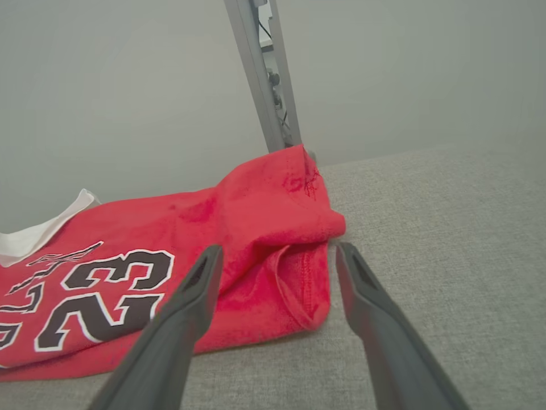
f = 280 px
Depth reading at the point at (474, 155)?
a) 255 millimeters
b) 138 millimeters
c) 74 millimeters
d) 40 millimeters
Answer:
a
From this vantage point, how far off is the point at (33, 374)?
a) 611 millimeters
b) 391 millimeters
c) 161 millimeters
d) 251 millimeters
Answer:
c
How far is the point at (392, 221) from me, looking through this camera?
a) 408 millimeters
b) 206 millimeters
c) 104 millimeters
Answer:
b
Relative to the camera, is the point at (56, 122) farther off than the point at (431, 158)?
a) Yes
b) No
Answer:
a
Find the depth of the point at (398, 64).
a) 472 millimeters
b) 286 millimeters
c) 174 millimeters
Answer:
a
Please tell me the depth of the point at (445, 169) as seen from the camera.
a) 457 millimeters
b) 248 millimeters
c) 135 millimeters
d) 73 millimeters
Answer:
b
